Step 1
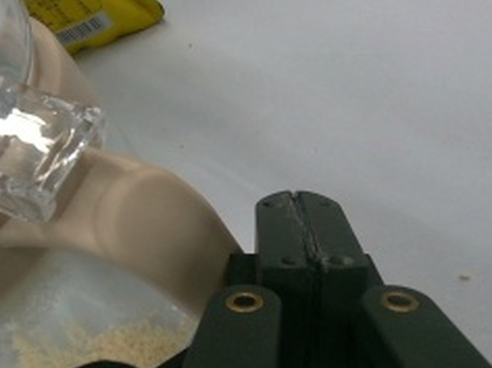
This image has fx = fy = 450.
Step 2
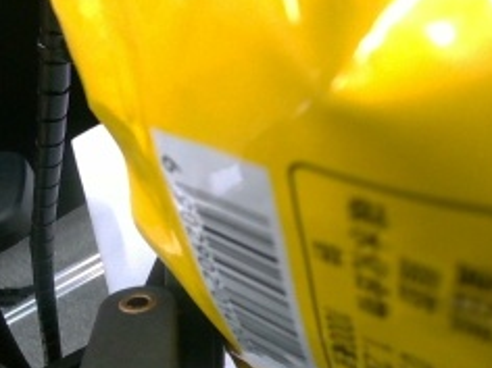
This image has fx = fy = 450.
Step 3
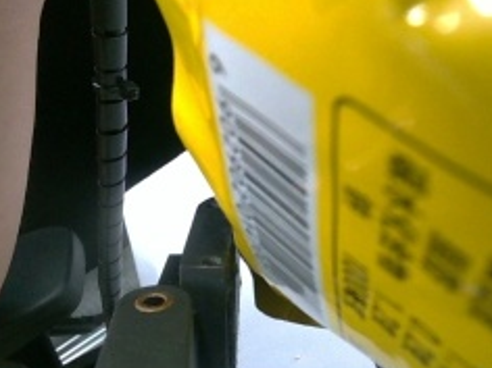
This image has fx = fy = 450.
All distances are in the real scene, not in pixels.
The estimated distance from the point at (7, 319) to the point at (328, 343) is 17.7 cm.
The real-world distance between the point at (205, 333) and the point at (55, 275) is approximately 21.1 cm.
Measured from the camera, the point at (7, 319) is 25.1 cm away.
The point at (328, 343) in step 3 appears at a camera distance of 22.3 cm.
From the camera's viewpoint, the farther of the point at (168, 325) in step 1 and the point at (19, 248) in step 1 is the point at (168, 325) in step 1.
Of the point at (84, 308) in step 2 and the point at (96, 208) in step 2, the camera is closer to the point at (96, 208) in step 2.
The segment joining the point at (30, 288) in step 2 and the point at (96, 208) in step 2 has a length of 102.9 cm.
